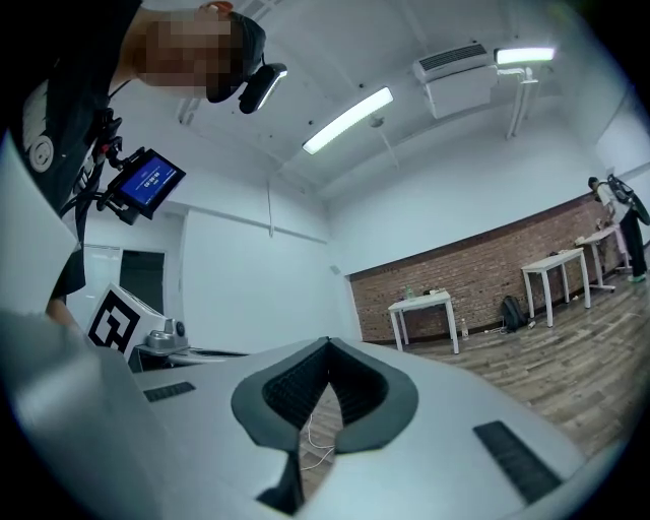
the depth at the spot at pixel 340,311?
about 2.79 m

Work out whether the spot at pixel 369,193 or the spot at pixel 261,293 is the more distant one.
the spot at pixel 369,193

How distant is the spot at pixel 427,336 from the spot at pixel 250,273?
about 2.77 m

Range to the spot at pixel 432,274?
about 2.17 m

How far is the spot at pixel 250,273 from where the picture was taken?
about 1.66 m

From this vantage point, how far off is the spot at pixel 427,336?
about 2.11 m

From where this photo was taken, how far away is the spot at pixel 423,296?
about 2.21 m

